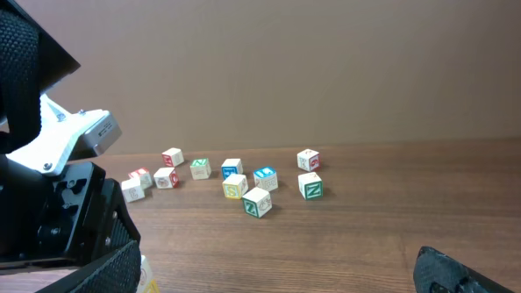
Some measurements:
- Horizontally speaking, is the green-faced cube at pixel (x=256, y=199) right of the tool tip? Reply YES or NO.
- NO
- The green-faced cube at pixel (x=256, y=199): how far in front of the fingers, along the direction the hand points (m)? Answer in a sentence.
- I'd say 0.277 m.
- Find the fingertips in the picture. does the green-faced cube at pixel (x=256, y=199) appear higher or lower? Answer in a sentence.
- The green-faced cube at pixel (x=256, y=199) is higher in the picture.
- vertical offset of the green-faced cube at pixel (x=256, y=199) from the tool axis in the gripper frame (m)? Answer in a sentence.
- Move 0.158 m down.
